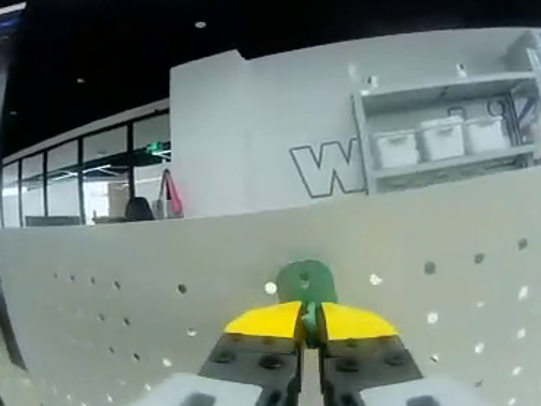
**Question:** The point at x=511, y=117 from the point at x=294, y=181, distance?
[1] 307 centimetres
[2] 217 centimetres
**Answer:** [2]

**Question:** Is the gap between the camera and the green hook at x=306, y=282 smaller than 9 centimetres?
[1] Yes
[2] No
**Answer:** [2]

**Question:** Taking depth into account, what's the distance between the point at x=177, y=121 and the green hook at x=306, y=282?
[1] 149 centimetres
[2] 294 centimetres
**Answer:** [2]

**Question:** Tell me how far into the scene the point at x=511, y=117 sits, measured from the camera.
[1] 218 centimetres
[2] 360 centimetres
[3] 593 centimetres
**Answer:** [1]

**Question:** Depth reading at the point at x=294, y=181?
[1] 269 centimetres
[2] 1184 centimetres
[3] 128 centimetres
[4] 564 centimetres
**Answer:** [1]

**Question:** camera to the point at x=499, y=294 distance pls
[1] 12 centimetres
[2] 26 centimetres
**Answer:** [1]

